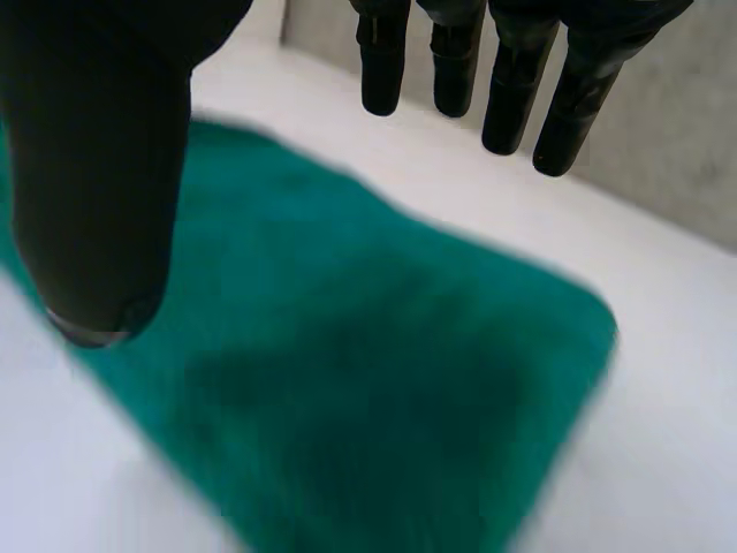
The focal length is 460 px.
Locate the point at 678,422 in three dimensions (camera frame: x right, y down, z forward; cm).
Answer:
(16.3, 7.8, 23.3)

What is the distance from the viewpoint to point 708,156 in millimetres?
531

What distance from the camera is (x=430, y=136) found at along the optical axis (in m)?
0.592

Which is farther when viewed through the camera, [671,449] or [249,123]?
[249,123]

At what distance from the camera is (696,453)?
0.713ft

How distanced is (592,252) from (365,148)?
23.9 cm

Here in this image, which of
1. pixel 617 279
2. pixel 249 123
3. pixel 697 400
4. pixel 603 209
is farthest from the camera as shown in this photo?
pixel 603 209

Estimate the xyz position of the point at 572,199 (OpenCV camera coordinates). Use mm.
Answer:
(246, -86, 533)

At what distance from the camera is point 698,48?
513mm

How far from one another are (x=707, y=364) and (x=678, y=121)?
0.382m

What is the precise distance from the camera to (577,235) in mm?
427

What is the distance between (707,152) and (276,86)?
0.532 metres

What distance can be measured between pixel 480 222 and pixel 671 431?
207mm

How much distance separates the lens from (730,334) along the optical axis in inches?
13.36

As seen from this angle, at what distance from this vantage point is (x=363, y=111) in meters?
0.609

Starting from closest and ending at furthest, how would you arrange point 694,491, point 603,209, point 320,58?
1. point 694,491
2. point 603,209
3. point 320,58

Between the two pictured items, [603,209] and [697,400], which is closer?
[697,400]

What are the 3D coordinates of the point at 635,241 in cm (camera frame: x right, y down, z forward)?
(28.1, -3.3, 46.7)

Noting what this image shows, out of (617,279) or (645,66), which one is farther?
(645,66)

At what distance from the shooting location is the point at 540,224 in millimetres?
424

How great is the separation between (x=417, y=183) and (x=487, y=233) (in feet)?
0.296

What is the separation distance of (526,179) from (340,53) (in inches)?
18.99

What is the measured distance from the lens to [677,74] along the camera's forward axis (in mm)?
531
